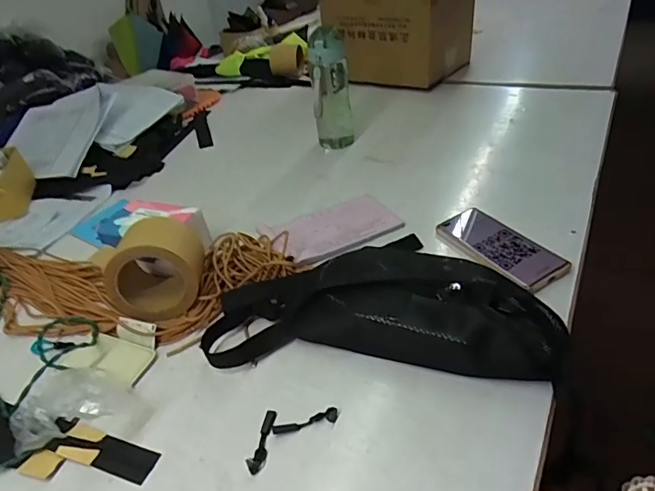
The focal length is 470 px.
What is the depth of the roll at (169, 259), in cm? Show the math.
Opposite edges: (153, 216), (153, 322)
Real size ≈ 13.0 cm
Apparent size = 322 − 216 = 106 px
Depth = focal length × real size / apparent size = 470 × 13.0 / 106 = 57.6 cm
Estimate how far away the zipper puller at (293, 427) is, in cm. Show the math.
Opposite edges: (271, 430), (338, 413)
Real size ≈ 6.7 cm
Apparent size = √((338 − 271)² + (430 − 413)²) = 69 px
Depth = focal length × real size / apparent size = 470 × 6.7 / 69 = 45.6 cm
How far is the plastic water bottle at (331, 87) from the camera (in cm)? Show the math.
Opposite edges: (323, 25), (337, 148)
Real size ≈ 23.7 cm
Apparent size = √((337 − 323)² + (148 − 25)²) = 124 px
Depth = focal length × real size / apparent size = 470 × 23.7 / 124 = 89.8 cm
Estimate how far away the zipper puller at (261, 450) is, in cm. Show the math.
Opposite edges: (276, 412), (250, 473)
Real size ≈ 6.2 cm
Apparent size = √((276 − 250)² + (473 − 412)²) = 66 px
Depth = focal length × real size / apparent size = 470 × 6.2 / 66 = 44.2 cm
